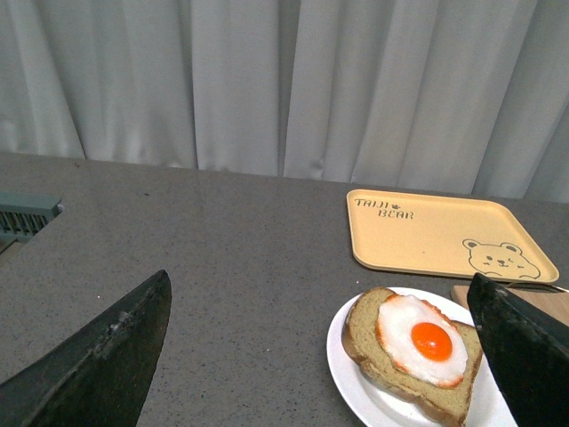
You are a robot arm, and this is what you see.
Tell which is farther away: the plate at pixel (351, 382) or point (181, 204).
That's point (181, 204).
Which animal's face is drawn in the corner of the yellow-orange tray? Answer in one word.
Bear
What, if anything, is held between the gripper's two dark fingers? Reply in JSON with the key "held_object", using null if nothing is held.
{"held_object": null}
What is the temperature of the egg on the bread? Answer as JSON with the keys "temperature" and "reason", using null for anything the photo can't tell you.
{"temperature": null, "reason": "A photo can't show how warm or cold the egg is."}
